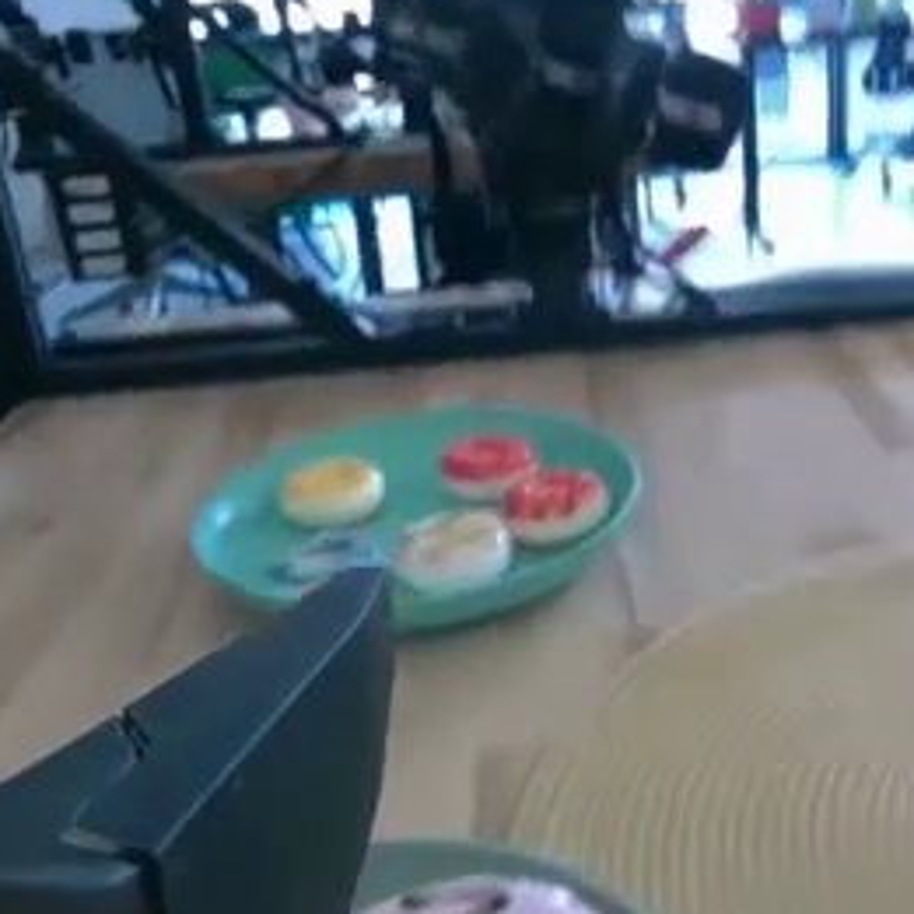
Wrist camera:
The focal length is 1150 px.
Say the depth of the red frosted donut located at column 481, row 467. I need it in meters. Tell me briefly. Around 0.534 m.
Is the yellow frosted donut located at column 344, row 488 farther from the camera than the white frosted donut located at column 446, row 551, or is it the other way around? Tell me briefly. The more distant is the yellow frosted donut.
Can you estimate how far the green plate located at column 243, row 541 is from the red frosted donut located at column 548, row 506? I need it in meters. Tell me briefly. Estimated: 0.136 m.
